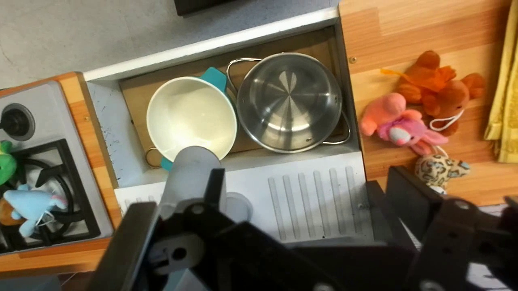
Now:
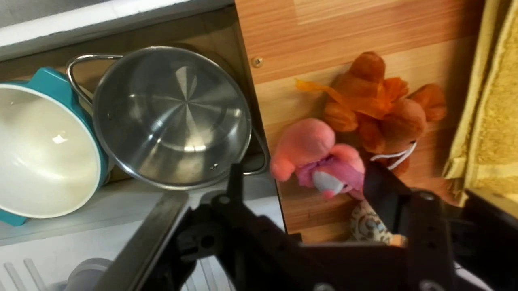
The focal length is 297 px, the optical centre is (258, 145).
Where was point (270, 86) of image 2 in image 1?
[360, 75]
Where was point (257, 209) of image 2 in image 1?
[345, 161]
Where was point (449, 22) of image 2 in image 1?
[485, 32]
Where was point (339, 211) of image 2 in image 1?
[406, 165]
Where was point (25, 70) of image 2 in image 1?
[185, 72]
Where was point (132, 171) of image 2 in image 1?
[255, 138]
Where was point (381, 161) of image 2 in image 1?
[438, 123]
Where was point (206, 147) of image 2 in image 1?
[303, 126]
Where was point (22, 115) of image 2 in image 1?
[179, 102]
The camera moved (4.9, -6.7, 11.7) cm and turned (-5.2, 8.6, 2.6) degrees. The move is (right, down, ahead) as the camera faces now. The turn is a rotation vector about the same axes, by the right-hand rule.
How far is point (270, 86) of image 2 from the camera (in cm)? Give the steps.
Same point in image 1: (360, 75)
Lens distortion: small
Without the rotation = (360, 75) rotated by (5.2, -8.6, -2.6) degrees = (310, 46)
Parallax in x = 310 - 270 = 40 px
Pixels from centre = 310 - 258 = 52 px
Depth = (focal length · move right - pixels from centre · move ahead) / parallax = (297 · 4.9 - 52 · 11.7) / 40 = (1455.3 - 608.4) / 40 = 846.9 / 40 = 21.2 cm
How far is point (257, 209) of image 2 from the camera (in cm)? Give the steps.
Same point in image 1: (345, 161)
Lens distortion: small
Without the rotation = (345, 161) rotated by (5.2, -8.6, -2.6) degrees = (298, 131)
Parallax in y = 131 - 209 = -78 px
Pixels from centre = 131 - 145 = -14 px
Depth = (focal length · move down - pixels from centre · move ahead) / parallax = (297 · (-6.7) - (-14) · 11.7) / (-78) = (-1989.9 - (-163.8)) / (-78) = -1826.1 / (-78) = 23.4 cm
